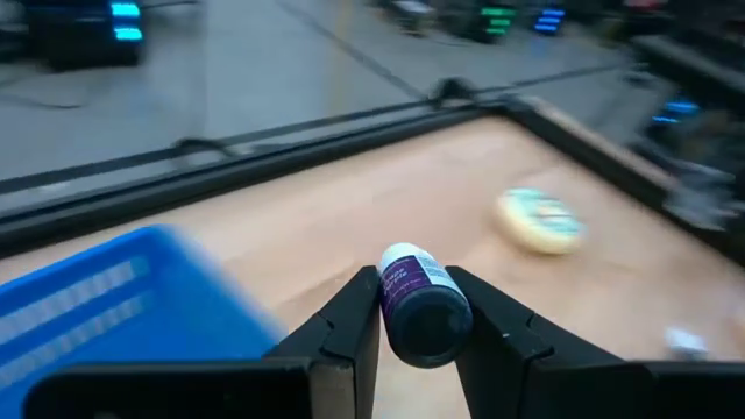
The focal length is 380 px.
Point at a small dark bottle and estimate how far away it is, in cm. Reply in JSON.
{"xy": [419, 305], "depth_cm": 7.8}
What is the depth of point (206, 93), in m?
1.976
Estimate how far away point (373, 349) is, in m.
0.081
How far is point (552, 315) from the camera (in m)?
0.312
